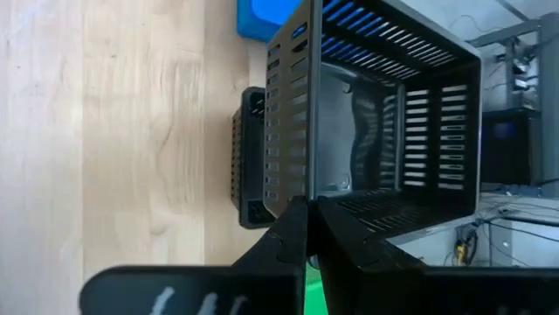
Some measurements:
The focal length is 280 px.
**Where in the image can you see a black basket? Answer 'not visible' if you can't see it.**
(383, 114)

